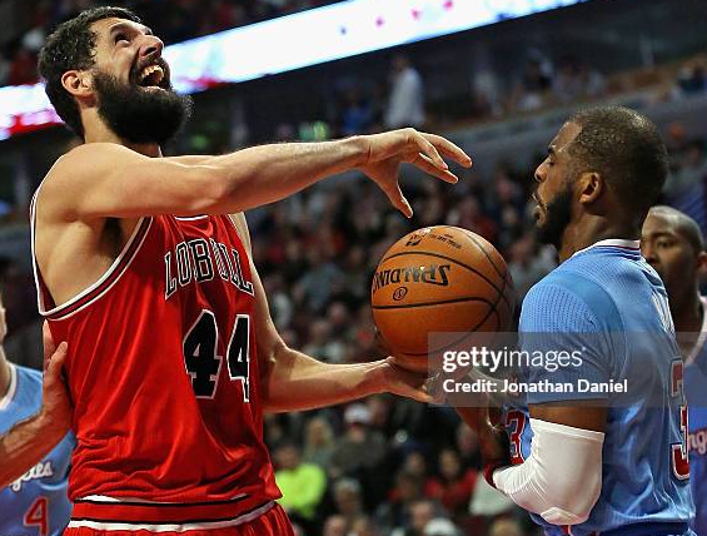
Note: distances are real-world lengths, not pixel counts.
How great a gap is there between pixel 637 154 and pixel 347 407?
7.48 meters

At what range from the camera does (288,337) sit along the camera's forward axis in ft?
38.4

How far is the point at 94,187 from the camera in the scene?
119 inches

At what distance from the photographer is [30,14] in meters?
18.2

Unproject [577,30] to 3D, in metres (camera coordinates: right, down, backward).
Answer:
(3.05, -3.23, -15.68)

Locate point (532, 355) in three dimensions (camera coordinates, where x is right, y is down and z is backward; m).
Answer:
(0.45, 0.22, -2.91)

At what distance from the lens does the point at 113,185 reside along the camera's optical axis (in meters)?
2.96

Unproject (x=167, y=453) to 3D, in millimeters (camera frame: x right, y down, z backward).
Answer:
(-492, 490, -3037)

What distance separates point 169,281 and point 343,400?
0.83 m

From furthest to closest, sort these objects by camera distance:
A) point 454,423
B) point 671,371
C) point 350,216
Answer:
point 350,216, point 454,423, point 671,371

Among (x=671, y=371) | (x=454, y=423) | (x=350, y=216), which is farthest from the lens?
(x=350, y=216)

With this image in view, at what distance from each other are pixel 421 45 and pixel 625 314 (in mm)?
11570

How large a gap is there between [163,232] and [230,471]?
683 mm

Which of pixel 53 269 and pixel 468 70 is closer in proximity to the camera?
pixel 53 269

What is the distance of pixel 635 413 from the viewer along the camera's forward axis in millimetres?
2870

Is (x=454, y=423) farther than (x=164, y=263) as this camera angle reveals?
Yes

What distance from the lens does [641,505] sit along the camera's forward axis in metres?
2.85

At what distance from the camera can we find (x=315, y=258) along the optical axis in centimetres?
1344

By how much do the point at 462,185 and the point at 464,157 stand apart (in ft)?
35.2

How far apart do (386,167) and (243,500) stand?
1.01m

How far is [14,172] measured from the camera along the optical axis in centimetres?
1830

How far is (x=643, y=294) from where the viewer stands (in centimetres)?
298
